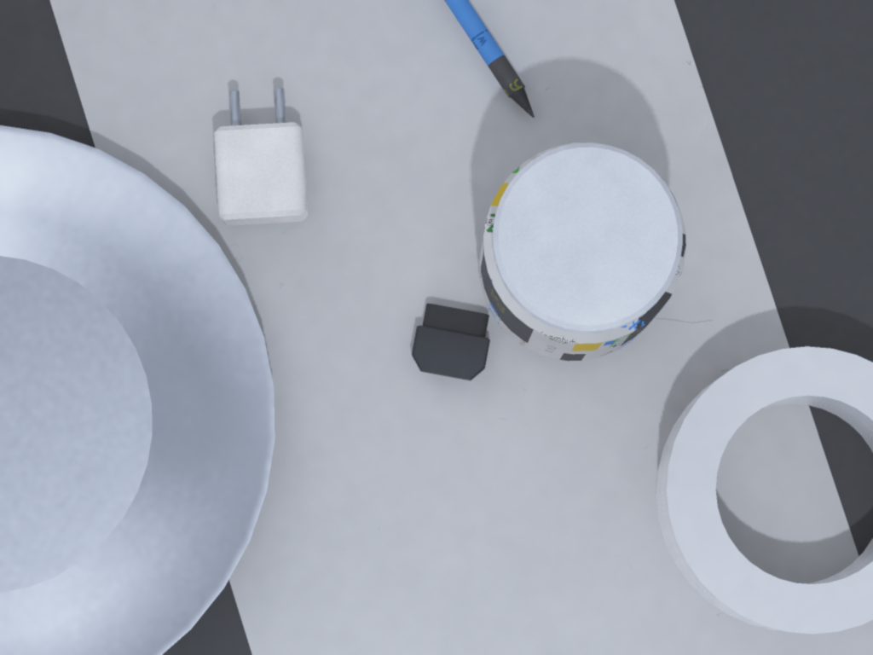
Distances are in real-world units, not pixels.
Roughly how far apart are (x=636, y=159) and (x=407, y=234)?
5.47 inches

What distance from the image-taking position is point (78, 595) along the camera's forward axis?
110.6cm

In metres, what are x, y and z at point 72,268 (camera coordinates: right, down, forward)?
(-0.154, -0.025, 1.122)

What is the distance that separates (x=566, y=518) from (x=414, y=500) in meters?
0.06

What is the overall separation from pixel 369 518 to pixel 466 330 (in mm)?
89

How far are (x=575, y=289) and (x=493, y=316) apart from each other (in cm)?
11.0

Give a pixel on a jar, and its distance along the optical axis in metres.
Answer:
(581,251), 1.023 metres

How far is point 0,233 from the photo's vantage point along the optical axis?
1122mm

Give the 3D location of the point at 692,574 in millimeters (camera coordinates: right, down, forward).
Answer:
(104, 100, 1080)

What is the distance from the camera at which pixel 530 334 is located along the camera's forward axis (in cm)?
106.3

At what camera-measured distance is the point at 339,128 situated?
1134mm

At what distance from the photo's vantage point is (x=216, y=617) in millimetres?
1115

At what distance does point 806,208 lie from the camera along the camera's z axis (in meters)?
1.13

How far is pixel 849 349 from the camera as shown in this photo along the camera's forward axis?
1.13m

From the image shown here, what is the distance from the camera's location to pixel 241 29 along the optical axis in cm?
113.8
